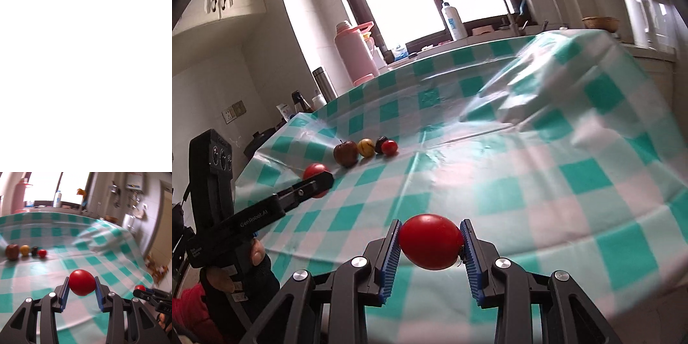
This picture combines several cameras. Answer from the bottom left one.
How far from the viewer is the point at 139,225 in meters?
1.05

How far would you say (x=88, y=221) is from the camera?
0.56 m

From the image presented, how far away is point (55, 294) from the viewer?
0.247 feet

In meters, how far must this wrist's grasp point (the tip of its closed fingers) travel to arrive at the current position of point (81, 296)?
0.09

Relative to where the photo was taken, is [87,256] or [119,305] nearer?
[119,305]

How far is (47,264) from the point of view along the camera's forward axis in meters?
0.27

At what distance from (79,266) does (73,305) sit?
0.16 meters

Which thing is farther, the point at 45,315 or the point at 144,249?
the point at 144,249

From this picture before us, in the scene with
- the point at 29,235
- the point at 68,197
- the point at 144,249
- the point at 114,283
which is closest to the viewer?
the point at 114,283

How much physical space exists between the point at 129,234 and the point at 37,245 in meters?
0.51

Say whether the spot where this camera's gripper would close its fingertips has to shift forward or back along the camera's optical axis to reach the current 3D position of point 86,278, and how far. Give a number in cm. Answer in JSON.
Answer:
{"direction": "back", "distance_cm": 2.7}

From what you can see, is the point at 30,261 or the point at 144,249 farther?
the point at 144,249

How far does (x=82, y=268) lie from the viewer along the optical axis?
0.30 meters

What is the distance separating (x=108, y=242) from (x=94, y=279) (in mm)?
353

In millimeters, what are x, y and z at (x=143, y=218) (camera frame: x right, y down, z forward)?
(951, -645, 960)

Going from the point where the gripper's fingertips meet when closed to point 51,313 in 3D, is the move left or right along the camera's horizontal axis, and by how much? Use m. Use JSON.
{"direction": "left", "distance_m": 0.022}

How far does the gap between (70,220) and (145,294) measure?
520 millimetres

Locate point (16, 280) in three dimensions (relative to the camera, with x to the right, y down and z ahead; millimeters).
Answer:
(-202, 64, 167)

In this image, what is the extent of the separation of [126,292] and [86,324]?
172 mm

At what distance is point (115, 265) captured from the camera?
36.8cm

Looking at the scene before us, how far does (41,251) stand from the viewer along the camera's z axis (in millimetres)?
280

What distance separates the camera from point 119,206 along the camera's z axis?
1091 millimetres

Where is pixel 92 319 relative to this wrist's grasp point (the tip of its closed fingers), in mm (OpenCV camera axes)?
(22, 99, 13)

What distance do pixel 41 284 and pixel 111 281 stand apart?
0.736 ft

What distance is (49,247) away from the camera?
35.1cm

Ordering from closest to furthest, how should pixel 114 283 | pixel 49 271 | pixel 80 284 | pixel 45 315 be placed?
pixel 45 315 < pixel 80 284 < pixel 49 271 < pixel 114 283

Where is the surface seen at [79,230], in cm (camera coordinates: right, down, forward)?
(-3.7, -16.9, 48.9)
